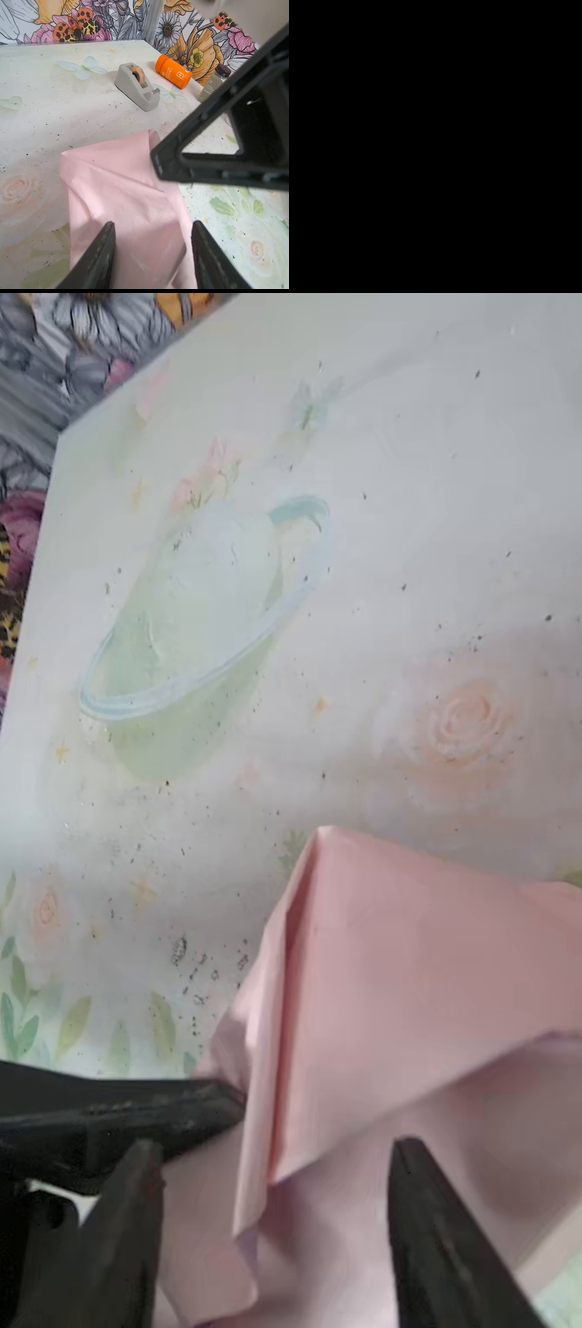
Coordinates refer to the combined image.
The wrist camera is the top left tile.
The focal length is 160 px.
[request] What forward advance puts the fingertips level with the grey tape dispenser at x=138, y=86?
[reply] about 33.2 centimeters
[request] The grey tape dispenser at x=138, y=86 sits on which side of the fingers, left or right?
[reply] left
